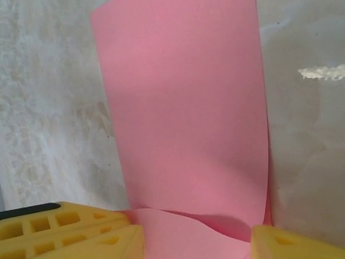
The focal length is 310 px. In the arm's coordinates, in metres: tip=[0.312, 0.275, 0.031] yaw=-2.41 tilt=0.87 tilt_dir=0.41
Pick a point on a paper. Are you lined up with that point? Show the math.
Paper: pixel (188, 104)
Spot straight below the gripper: (243, 216)
Error right in the picture ≈ -0.026 m
Error up in the picture ≈ 0.037 m
Picture right, in the arm's axes = (cos(yaw), sin(yaw)) = (cos(-2.41), sin(-2.41)) = (-0.744, -0.668)
Picture up, in the arm's axes = (-sin(yaw), cos(yaw)) = (0.668, -0.744)
Move = error right * picture right + error up * picture up = -0.026 * (-0.744, -0.668) + 0.037 * (0.668, -0.744) = (0.044, -0.010) m
Target = tip + move = (0.312, 0.275) + (0.044, -0.010) = (0.356, 0.265) m
Distance to move = sqrt(0.044^2 + (-0.010)^2) = 0.045 m
Lined up (within 0.02 m)? 0.045 >= 0.02, so no
